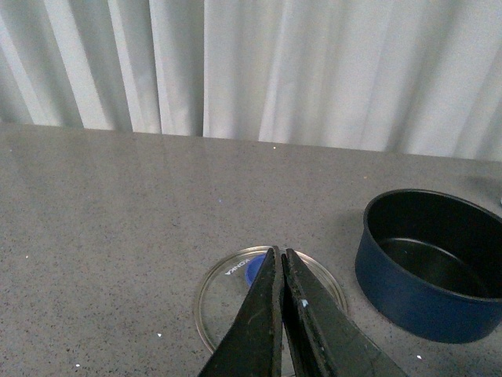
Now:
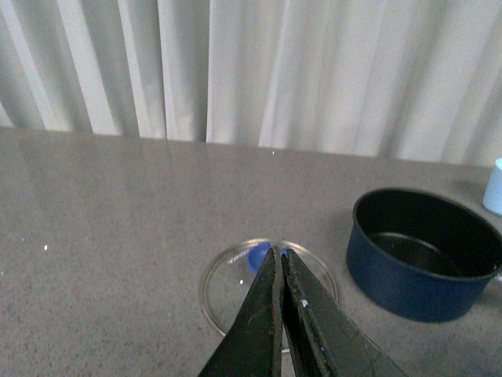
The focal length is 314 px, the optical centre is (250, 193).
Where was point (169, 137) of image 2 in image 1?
[163, 132]
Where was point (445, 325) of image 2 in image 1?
[467, 346]
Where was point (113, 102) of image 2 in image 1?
[103, 95]
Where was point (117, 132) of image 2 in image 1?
[109, 126]
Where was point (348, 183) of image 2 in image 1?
[355, 181]
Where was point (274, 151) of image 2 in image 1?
[276, 146]
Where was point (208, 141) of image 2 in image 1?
[205, 136]
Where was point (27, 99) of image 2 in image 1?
[12, 92]
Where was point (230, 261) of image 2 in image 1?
[227, 273]
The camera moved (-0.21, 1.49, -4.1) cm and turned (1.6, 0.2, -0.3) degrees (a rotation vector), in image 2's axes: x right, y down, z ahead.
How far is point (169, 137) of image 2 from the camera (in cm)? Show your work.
Same point in image 1: (163, 132)
Lens distortion: small
Without the rotation = (163, 132) rotated by (-1.6, -0.2, 0.3) degrees = (163, 141)
Parallax in x = 163 − 169 = -6 px, too small to triangulate
Depth by eye ≈ 76.6 cm
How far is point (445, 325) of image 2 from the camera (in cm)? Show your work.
Same point in image 1: (467, 346)
Lens distortion: small
Without the rotation = (467, 346) rotated by (-1.6, -0.2, 0.3) degrees = (468, 358)
Parallax in y = 358 − 325 = 33 px
Pixels from centre = 358 − 193 = 165 px
Depth = (focal length × move down − pixels from centre × move ahead) / parallax = (314 × 1.49 − 165 × (-4.1)) / 33 = (467.86 − (-676.5)) / 33 = 1144.36 / 33 = 34.7 cm
